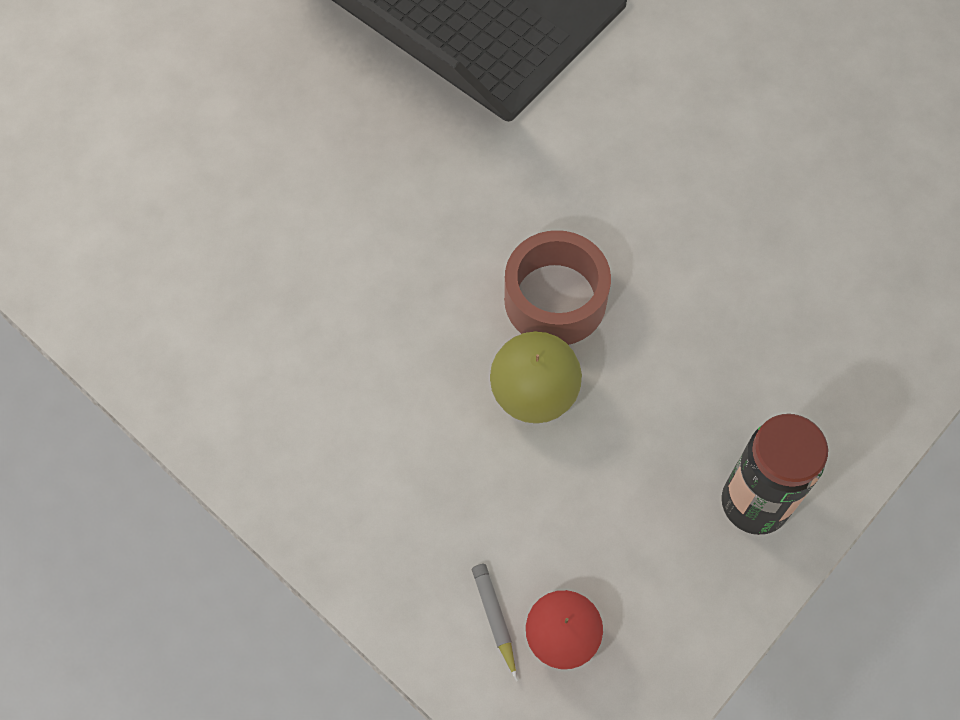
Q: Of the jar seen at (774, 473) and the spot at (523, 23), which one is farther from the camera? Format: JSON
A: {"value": "spot at (523, 23)"}
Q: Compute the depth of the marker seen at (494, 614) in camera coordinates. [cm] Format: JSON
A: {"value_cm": 104.7}
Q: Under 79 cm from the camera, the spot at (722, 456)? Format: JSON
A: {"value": false}
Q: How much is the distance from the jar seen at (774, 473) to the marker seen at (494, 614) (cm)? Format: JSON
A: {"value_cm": 27.0}
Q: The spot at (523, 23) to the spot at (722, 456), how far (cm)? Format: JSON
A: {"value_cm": 51.7}
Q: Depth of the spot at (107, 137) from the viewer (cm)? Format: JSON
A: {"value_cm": 126.6}
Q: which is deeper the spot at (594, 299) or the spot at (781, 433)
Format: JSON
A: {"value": "spot at (594, 299)"}
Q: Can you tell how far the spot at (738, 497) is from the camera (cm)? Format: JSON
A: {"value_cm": 103.7}
